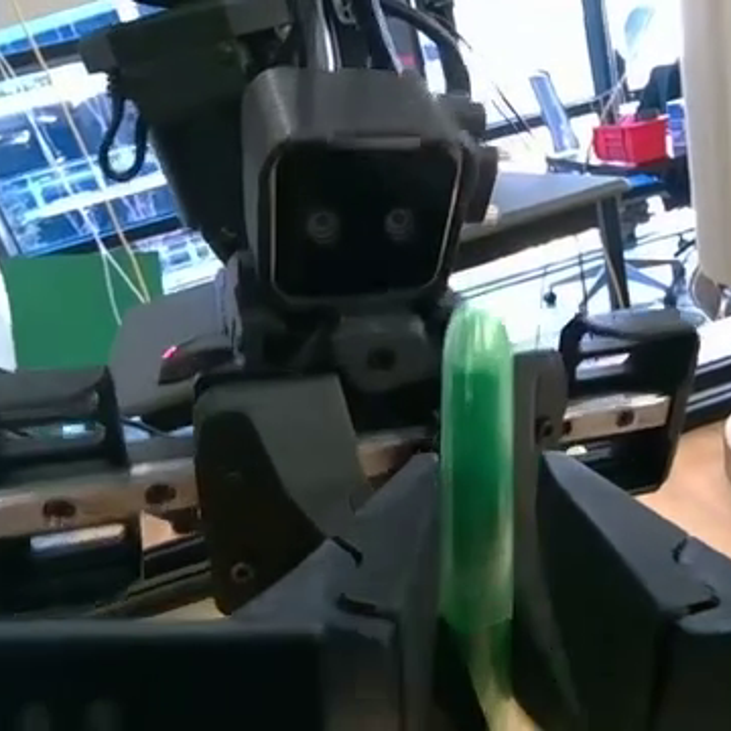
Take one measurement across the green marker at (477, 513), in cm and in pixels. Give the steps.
True span ≈ 5.5 cm
Opposite edges: (477, 311), (477, 693)
Span in pixels = 693 - 311 = 382 px
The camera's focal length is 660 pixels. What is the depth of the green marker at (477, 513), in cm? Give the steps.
Depth = focal length * true span / span in pixels = 660 * 5.5 / 382 = 9.5 cm
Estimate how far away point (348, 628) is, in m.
0.055
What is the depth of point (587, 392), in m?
0.184
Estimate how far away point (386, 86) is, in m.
0.156
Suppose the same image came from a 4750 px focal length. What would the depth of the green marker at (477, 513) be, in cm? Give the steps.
Depth = focal length * true span / span in pixels = 4750 * 5.5 / 382 = 68.4 cm
